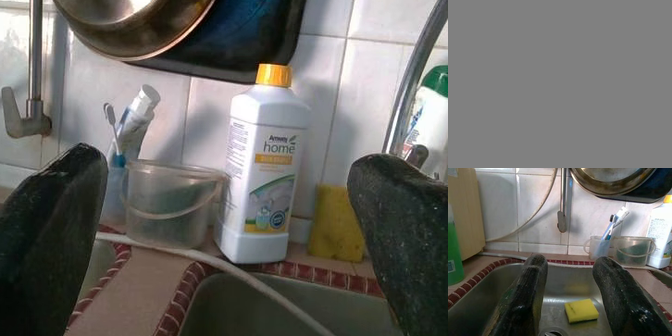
How far does the camera sit from the white detergent bottle located at (260, 167)? Report lengths in cm. Round it. Number only.

41

distance camera the spot at (163, 248)
Report lengths in cm. Round it. Number only.

43

Depth reading at the spot at (44, 246)? Report lengths in cm. Round it. Number only.

6

Compute the depth of the spot at (31, 6) in camera coordinates. Report lengths in cm. Round it. Number only.

48

If I'm looking through this camera, how far away is the spot at (325, 246)? Report lengths in cm. Round it. Number only.

48

Based on this photo, what's the distance between the spot at (44, 246) and the white detergent bottle located at (260, 167)? Report lengths in cm. Round it. Number only.

36

